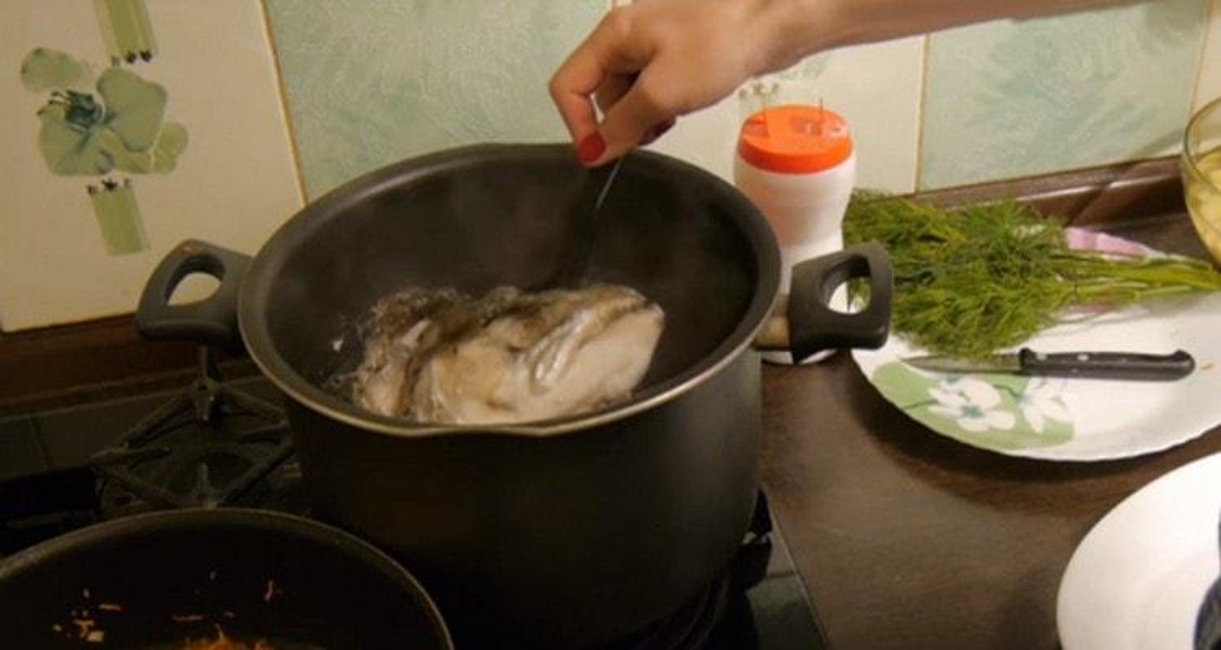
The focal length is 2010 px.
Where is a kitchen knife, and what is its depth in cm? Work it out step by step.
Pixel: (1067, 364)
Edge pixels: (904, 360), (1194, 367)
Span in the image = √((1194 − 904)² + (367 − 360)²) = 290 px
Real span ≈ 17.8 cm
Distance from the camera = focal length × real span ÷ span in the image = 2010 × 17.8 ÷ 290 = 123.4 cm
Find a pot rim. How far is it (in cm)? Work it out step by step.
Pixel: (541, 427)
Edge pixels: (238, 310), (775, 281)
Span in the image = √((775 − 238)² + (310 − 281)²) = 538 px
Real span ≈ 27.5 cm
Distance from the camera = focal length × real span ÷ span in the image = 2010 × 27.5 ÷ 538 = 102.7 cm
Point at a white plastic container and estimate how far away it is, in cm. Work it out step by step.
Pixel: (800, 186)
Edge pixels: (790, 105), (813, 359)
Span in the image = √((813 − 790)² + (359 − 105)²) = 255 px
Real span ≈ 15.6 cm
Distance from the camera = focal length × real span ÷ span in the image = 2010 × 15.6 ÷ 255 = 123.0 cm
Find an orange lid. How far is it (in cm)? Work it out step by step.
Pixel: (795, 139)
Edge pixels: (738, 139), (850, 139)
Span in the image = 850 − 738 = 112 px
Real span ≈ 6.9 cm
Distance from the camera = focal length × real span ÷ span in the image = 2010 × 6.9 ÷ 112 = 123.8 cm
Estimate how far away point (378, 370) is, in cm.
110.4
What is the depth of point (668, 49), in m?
1.08
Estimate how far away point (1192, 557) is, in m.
1.07
